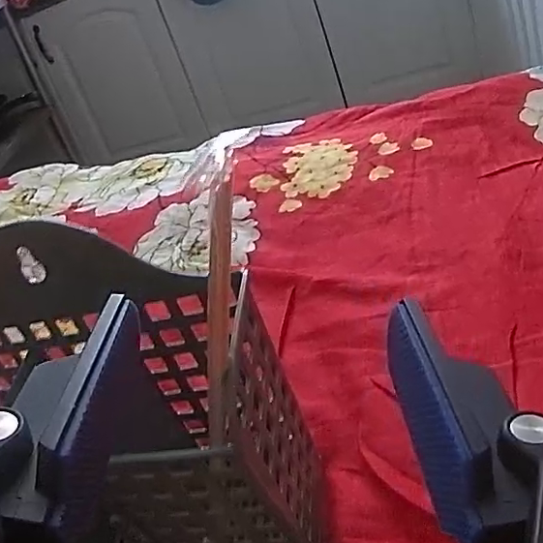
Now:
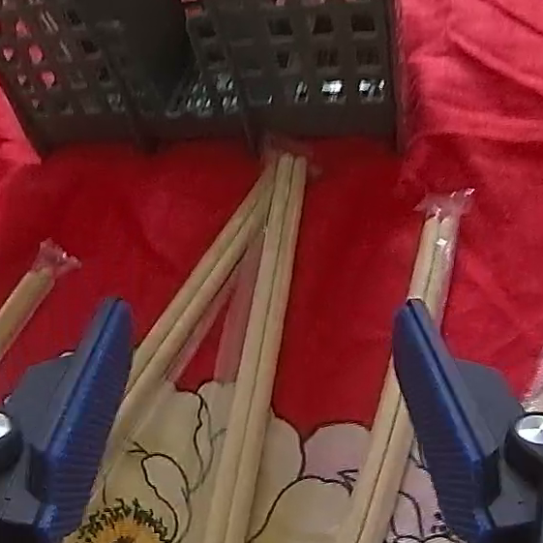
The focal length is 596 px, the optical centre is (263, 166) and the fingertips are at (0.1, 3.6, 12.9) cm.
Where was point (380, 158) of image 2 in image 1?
out of view
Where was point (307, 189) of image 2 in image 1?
out of view
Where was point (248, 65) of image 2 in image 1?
[171, 541]
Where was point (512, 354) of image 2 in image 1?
out of view
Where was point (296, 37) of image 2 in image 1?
[207, 528]
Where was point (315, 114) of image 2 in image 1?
out of view
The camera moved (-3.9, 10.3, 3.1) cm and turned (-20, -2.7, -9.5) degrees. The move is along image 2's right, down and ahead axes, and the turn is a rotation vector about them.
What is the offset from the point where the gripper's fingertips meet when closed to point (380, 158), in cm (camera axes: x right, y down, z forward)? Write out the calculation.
In image 1: out of view, so can't triangulate
Depth by eye ≈ 21.9 cm
Right of the camera = (x - centre x) × depth / focal length = (380 - 263) × 21.9 / 596 = 4.3 cm
Down from the camera = (y - centre y) × depth / focal length = (158 - 166) × 21.9 / 596 = -0.3 cm
From the fingertips = (right, down, depth) - fingertips = (4.3, -0.3, 21.9) - (0.1, 3.6, 12.9) = (4.2, -3.9, 9.0) cm
Between the fingers? no
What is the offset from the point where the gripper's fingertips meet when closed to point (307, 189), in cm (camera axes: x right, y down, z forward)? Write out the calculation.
In image 1: out of view, so can't triangulate
Depth by eye ≈ 21.6 cm
Right of the camera = (x - centre x) × depth / focal length = (307 - 263) × 21.6 / 596 = 1.6 cm
Down from the camera = (y - centre y) × depth / focal length = (189 - 166) × 21.6 / 596 = 0.8 cm
From the fingertips = (right, down, depth) - fingertips = (1.6, 0.8, 21.6) - (0.1, 3.6, 12.9) = (1.5, -2.8, 8.7) cm
Between the fingers? no
